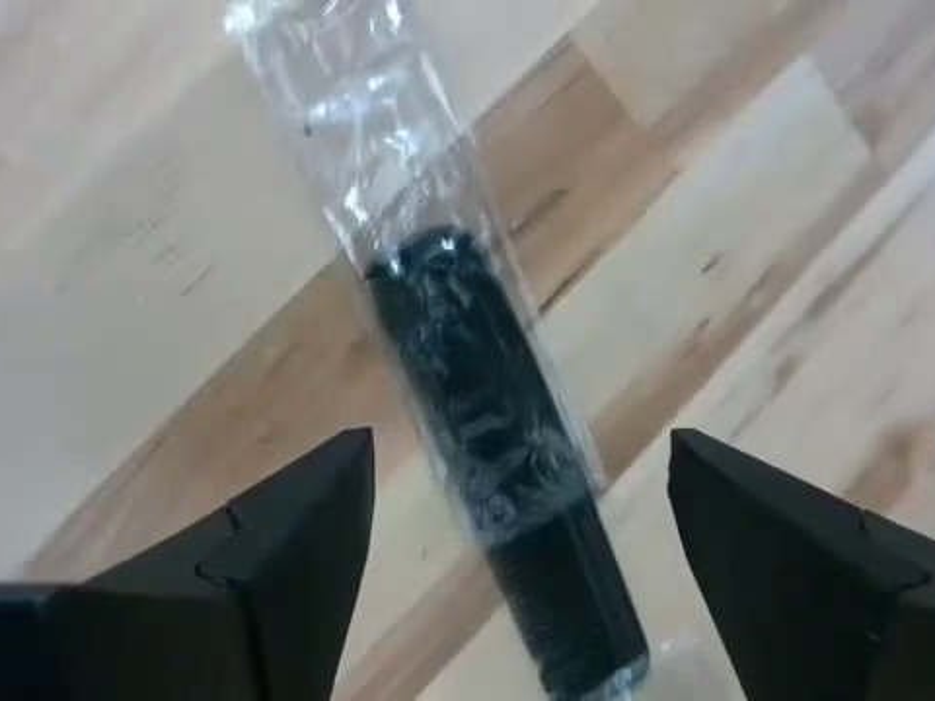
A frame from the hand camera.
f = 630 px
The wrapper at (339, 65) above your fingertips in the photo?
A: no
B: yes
B
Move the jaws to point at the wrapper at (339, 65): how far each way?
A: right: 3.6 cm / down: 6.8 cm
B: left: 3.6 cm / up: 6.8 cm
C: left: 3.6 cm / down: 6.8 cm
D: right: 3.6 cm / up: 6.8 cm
B
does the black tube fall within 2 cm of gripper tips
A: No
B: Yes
A
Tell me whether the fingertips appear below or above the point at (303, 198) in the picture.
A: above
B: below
B
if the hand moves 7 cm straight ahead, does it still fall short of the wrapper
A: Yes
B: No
B
